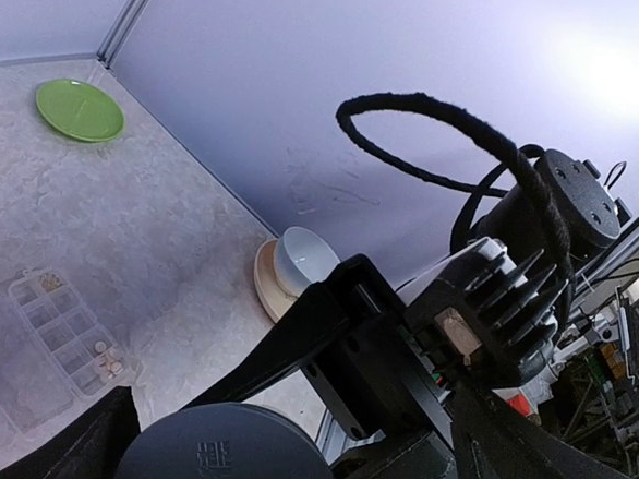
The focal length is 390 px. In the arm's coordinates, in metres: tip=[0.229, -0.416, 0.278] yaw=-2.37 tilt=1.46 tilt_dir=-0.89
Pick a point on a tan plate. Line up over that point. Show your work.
Tan plate: pixel (276, 301)
Where the gripper would land: below the picture
Gap right in the picture ≈ 0.170 m
Gap up in the picture ≈ 0.323 m
Picture right, in the arm's axes = (cos(yaw), sin(yaw)) = (cos(-2.37), sin(-2.37)) = (-0.717, -0.697)
Picture up, in the arm's axes = (-sin(yaw), cos(yaw)) = (0.697, -0.717)
Move = gap right × picture right + gap up × picture up = 0.170 × (-0.717, -0.697) + 0.323 × (0.697, -0.717) = (0.103, -0.350) m
Goal = tip + move = (0.229, -0.416) + (0.103, -0.350) = (0.332, -0.766) m
Distance to move = √(0.103² + (-0.350)²) = 0.365 m
Already lined up (within 0.02 m)? 0.365 ≥ 0.02, so no
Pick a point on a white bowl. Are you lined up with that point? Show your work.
White bowl: pixel (293, 268)
Where the gripper would land: below the picture
Gap right in the picture ≈ 0.164 m
Gap up in the picture ≈ 0.347 m
Picture right, in the arm's axes = (cos(yaw), sin(yaw)) = (cos(-2.37), sin(-2.37)) = (-0.717, -0.697)
Picture up, in the arm's axes = (-sin(yaw), cos(yaw)) = (0.697, -0.717)
Move = gap right × picture right + gap up × picture up = 0.164 × (-0.717, -0.697) + 0.347 × (0.697, -0.717) = (0.124, -0.363) m
Goal = tip + move = (0.229, -0.416) + (0.124, -0.363) = (0.353, -0.779) m
Distance to move = √(0.124² + (-0.363)²) = 0.384 m
Lined up (within 0.02 m)? 0.384 ≥ 0.02, so no
